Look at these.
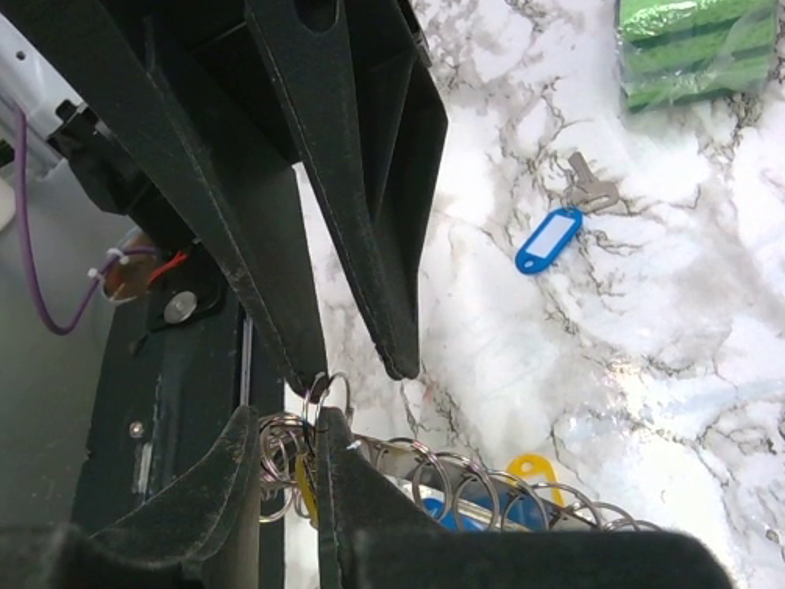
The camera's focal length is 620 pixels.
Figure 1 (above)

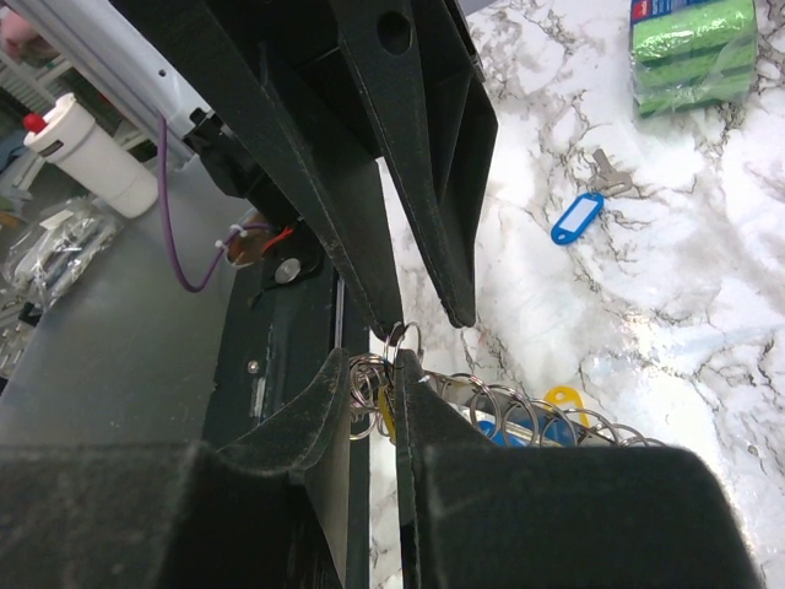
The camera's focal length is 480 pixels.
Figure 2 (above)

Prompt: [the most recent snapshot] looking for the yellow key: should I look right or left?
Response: right

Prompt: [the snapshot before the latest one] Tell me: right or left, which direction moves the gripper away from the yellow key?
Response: left

